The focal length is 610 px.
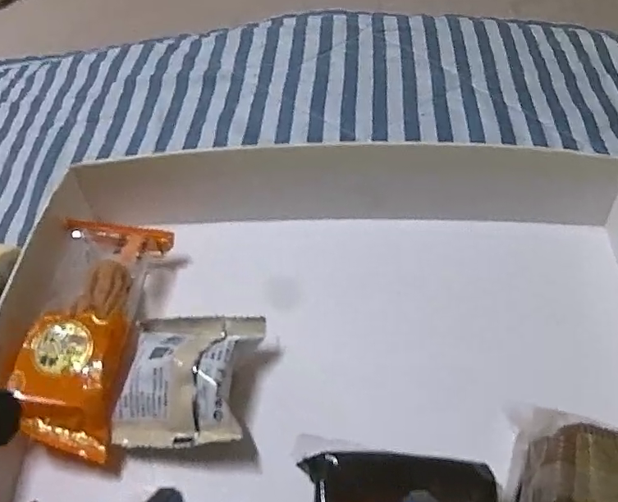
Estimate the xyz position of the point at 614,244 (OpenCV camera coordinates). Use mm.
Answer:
(178, -10, 326)

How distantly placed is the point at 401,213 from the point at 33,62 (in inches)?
15.59

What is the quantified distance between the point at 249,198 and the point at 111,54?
0.253 m

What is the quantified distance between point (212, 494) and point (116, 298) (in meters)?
0.110

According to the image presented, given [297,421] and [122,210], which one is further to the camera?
[122,210]

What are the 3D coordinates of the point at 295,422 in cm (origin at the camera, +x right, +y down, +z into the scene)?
(-0.6, 7.8, 26.9)

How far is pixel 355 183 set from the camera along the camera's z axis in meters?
0.343

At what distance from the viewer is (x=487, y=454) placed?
9.90 inches

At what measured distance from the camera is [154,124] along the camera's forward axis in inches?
17.41

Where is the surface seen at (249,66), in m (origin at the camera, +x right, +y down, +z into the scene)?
(-0.046, -0.150, 0.474)

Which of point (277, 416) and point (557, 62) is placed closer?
point (277, 416)

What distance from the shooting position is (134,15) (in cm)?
60.8

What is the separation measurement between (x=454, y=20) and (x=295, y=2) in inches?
6.74

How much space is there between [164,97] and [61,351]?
25.6 cm

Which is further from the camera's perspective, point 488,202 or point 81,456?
point 488,202

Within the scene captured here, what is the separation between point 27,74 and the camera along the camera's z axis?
511mm

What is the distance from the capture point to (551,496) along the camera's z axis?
0.661 feet

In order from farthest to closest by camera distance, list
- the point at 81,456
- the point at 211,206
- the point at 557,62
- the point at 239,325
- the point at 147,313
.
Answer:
the point at 557,62 > the point at 211,206 > the point at 147,313 > the point at 239,325 > the point at 81,456

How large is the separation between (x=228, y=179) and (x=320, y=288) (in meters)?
0.084

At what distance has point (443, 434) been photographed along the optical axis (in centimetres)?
26.0

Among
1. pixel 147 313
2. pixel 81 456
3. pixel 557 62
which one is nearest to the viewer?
pixel 81 456

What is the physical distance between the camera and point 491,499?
8.05 inches

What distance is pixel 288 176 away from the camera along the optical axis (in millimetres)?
344
